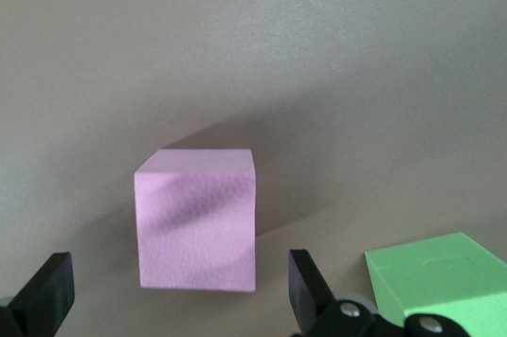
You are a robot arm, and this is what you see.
[request] If the pink block near (x=194, y=192) tows the green block near (x=446, y=276) behind it, which way is the pair heading in the image, right or left?
[reply] left
[request] Going left to right through the image, is the green block near (x=446, y=276) the first of the green block near (x=446, y=276) and the pink block near (x=194, y=192) you would count?
[reply] no
[request] Going from the bottom of the image toward the top, which do you get to later: the pink block near (x=194, y=192) or the green block near (x=446, y=276)?
[reply] the pink block
[request] With y measured downward from the top of the image, whose center has the lower y number, the pink block near (x=194, y=192) or the green block near (x=446, y=276)?
[reply] the pink block
